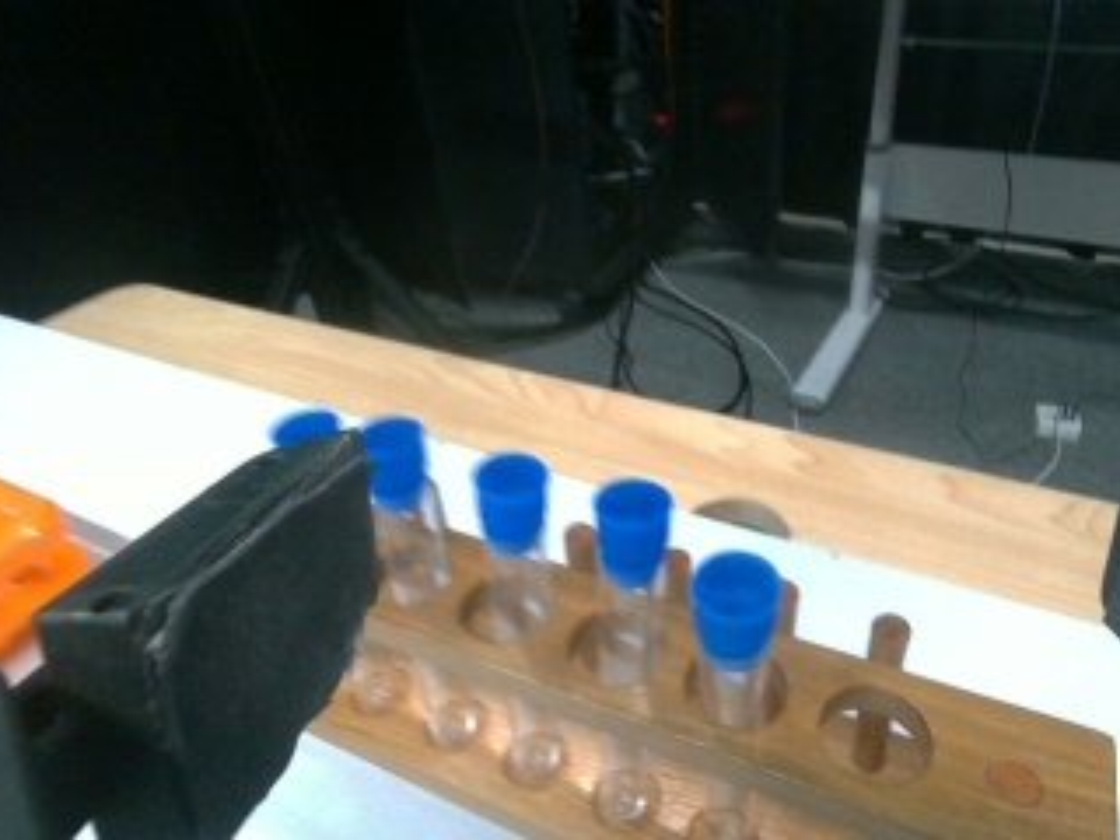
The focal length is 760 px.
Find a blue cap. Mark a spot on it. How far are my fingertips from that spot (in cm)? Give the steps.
Where the fingertips would meet: pixel (720, 463), depth ≈ 11.2 cm
Blue cap: pixel (736, 582), depth ≈ 13.9 cm
Forward = object depth - fingertip depth = 13.9 - 11.2 = 2.7 cm
Right of the fingertips ≈ 0.5 cm
Down from the fingertips ≈ 2.4 cm
Total distance = √(forward² + right² + down²) = √(2.7² + 0.5² + 2.4²) = 3.6 cm
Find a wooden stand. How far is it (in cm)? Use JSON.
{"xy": [887, 757], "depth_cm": 22.0}
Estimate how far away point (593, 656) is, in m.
0.177
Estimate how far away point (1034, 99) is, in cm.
156.6
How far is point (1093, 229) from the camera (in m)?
1.423
